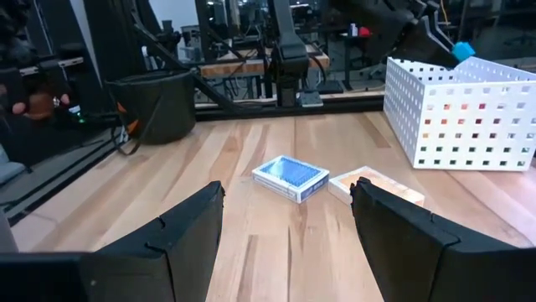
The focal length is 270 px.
If I crop the image to keep only what lies right of the gripper, will the peach card at (383, 179) still be in the crop?
[a] yes [b] no
Answer:
a
In the camera image, which way does the gripper travel when it goes straight from the blue card at (291, 177) over to the peach card at (383, 179): left or right?
[a] right [b] left
Answer:
a
